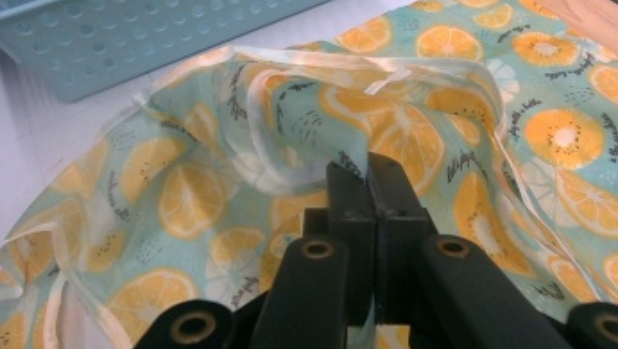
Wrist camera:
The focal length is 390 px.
Find the depth of the fruit-print cloth bag @ <563, 140>.
Estimated at 0.251 meters.
Distance of point <72, 337> from camera < 0.39 meters? Yes or no?
Yes
From the camera, how far is point <590, 101>?
That's 0.254 meters.
Find the distance between the fruit-print cloth bag @ <563, 140> and point <590, 101>.
Around 0.035 meters, point to point.
depth of point <6, 70>
About 0.327 meters from the camera.
From the camera, how far is point <60, 13>?
I'd estimate 0.244 meters.
